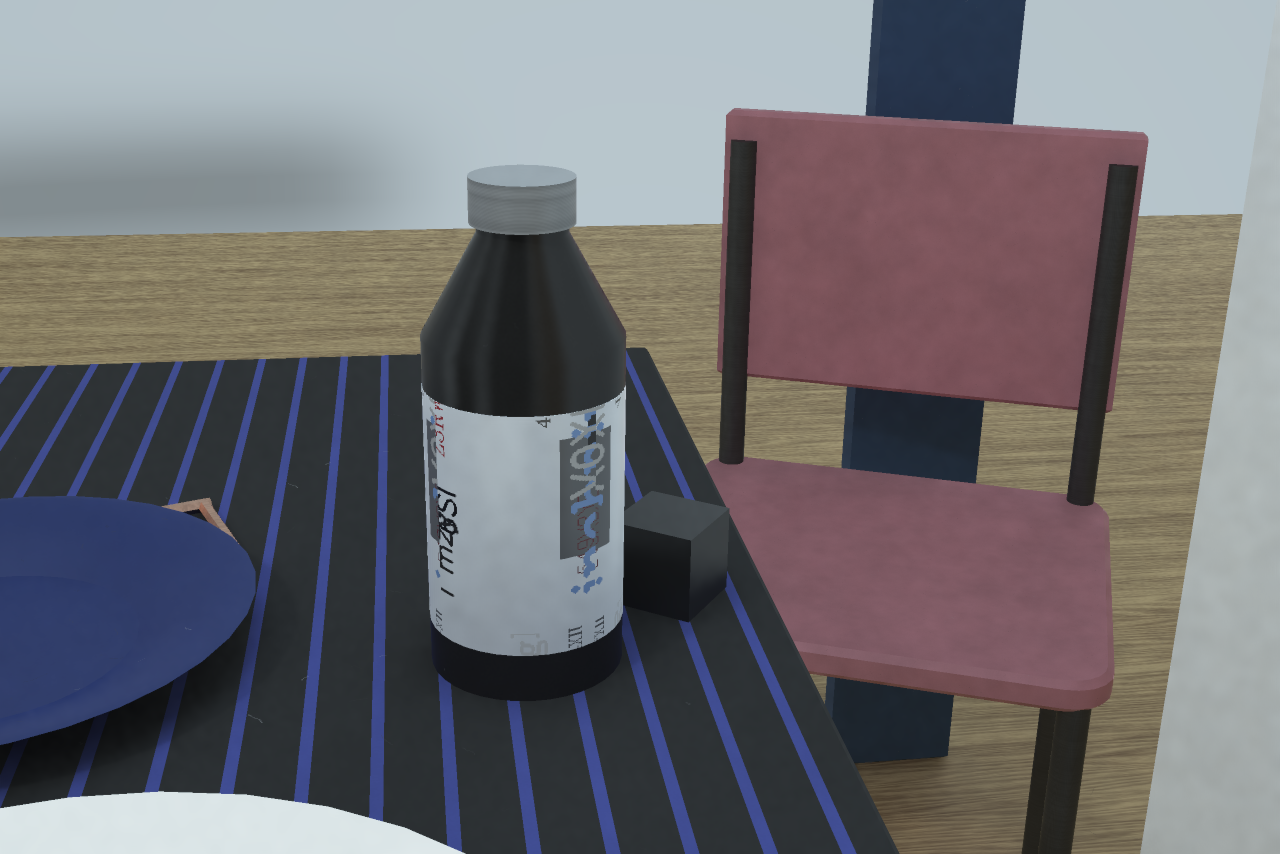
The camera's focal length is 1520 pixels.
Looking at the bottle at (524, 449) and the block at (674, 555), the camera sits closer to the bottle.
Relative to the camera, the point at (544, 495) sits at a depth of 16.5 in.
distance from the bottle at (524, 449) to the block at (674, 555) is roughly 3.5 in
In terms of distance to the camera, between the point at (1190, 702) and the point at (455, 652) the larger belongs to the point at (1190, 702).
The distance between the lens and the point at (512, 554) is 16.7 in.
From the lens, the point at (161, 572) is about 19.4 in away.
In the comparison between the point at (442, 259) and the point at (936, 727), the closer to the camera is the point at (936, 727).
